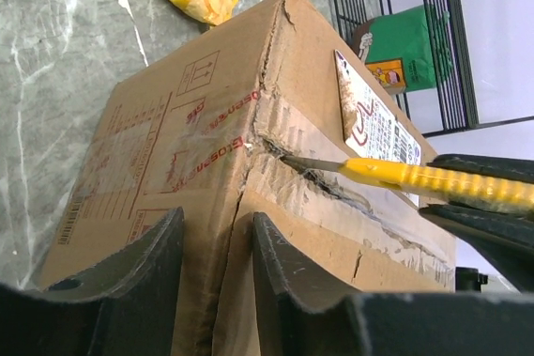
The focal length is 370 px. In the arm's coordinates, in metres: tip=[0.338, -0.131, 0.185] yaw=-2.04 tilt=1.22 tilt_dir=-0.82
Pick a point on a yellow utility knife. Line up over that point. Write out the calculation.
Yellow utility knife: pixel (489, 193)
Spot straight below the gripper: (217, 218)
Gap right in the picture ≈ 0.051 m
Gap up in the picture ≈ 0.007 m
Picture right, in the arm's axes = (cos(yaw), sin(yaw)) = (cos(-2.04), sin(-2.04)) = (-0.452, -0.892)
Picture up, in the arm's axes = (-sin(yaw), cos(yaw)) = (0.892, -0.452)
Move = gap right · picture right + gap up · picture up = 0.051 · (-0.452, -0.892) + 0.007 · (0.892, -0.452) = (-0.017, -0.049) m
Target = tip + move = (0.338, -0.131) + (-0.017, -0.049) = (0.321, -0.180) m
Length of the move = √((-0.017)² + (-0.049)²) = 0.052 m
Lined up before the move (within 0.02 m)? 0.052 ≥ 0.02, so no
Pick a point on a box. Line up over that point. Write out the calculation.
Box: pixel (194, 131)
Spot straight below the gripper: (217, 218)
Gap right in the picture ≈ 0.005 m, after correcting for the viewing angle (in raw pixels, the point is left of the landing spot)
Gap up in the picture ≈ 0.044 m
Picture right, in the arm's axes = (cos(yaw), sin(yaw)) = (cos(-2.04), sin(-2.04)) = (-0.452, -0.892)
Picture up, in the arm's axes = (-sin(yaw), cos(yaw)) = (0.892, -0.452)
Move = gap right · picture right + gap up · picture up = 0.005 · (-0.452, -0.892) + 0.044 · (0.892, -0.452) = (0.037, -0.024) m
Target = tip + move = (0.338, -0.131) + (0.037, -0.024) = (0.375, -0.155) m
Length of the move = √(0.037² + (-0.024)²) = 0.044 m
Lined up before the move (within 0.02 m)? 0.044 ≥ 0.02, so no
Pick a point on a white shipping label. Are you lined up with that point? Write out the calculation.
White shipping label: pixel (376, 135)
Spot straight below the gripper: (217, 218)
Gap right in the picture ≈ 0.115 m
Gap up in the picture ≈ 0.057 m
Picture right, in the arm's axes = (cos(yaw), sin(yaw)) = (cos(-2.04), sin(-2.04)) = (-0.452, -0.892)
Picture up, in the arm's axes = (-sin(yaw), cos(yaw)) = (0.892, -0.452)
Move = gap right · picture right + gap up · picture up = 0.115 · (-0.452, -0.892) + 0.057 · (0.892, -0.452) = (-0.001, -0.128) m
Target = tip + move = (0.338, -0.131) + (-0.001, -0.128) = (0.337, -0.259) m
Length of the move = √((-0.001)² + (-0.128)²) = 0.128 m
Lined up (within 0.02 m)? 0.128 ≥ 0.02, so no
